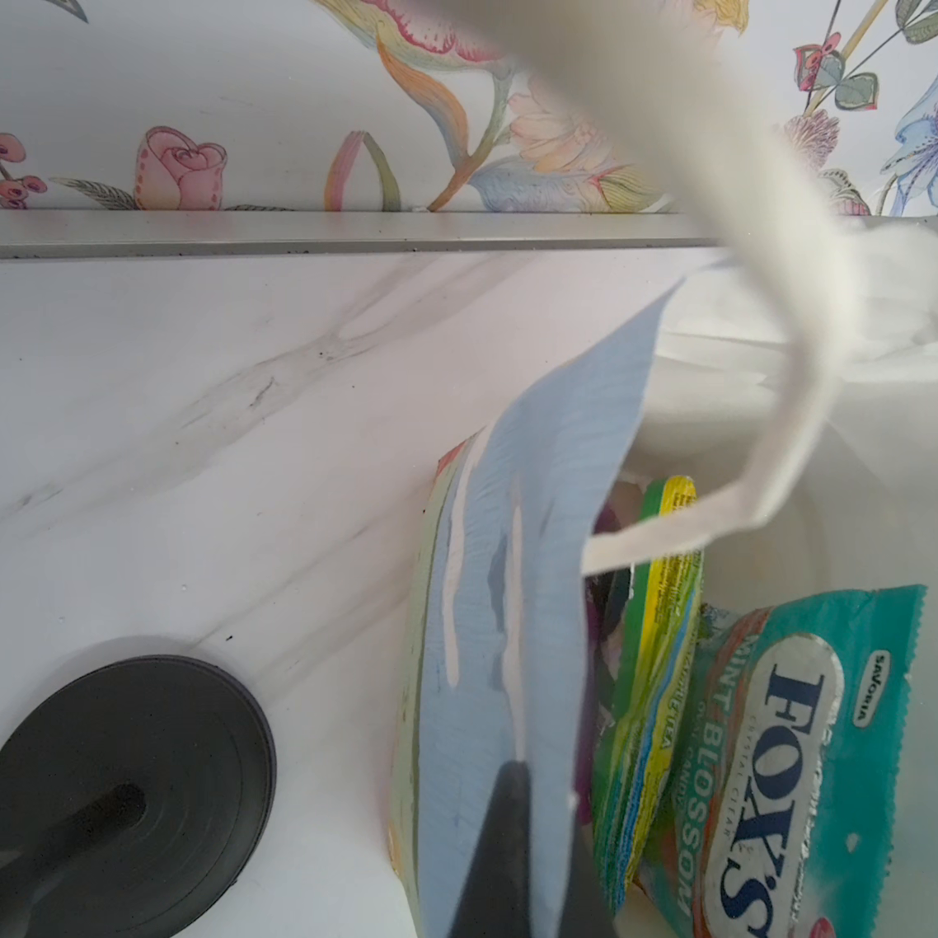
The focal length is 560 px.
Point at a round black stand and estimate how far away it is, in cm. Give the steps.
Location: (157, 723)
Opposite edges: (64, 688), (194, 919)
Span in pixels = sqrt((194 - 64)**2 + (919 - 688)**2) = 265 px
Actual span ~ 11.3 cm
Distance = focal length * actual span / span in pixels = 560 * 11.3 / 265 = 23.9 cm
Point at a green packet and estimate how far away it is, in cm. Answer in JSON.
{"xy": [766, 856], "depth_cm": 15.4}
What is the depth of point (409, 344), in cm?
35.2
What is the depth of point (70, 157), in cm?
30.2
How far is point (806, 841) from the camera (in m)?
0.149
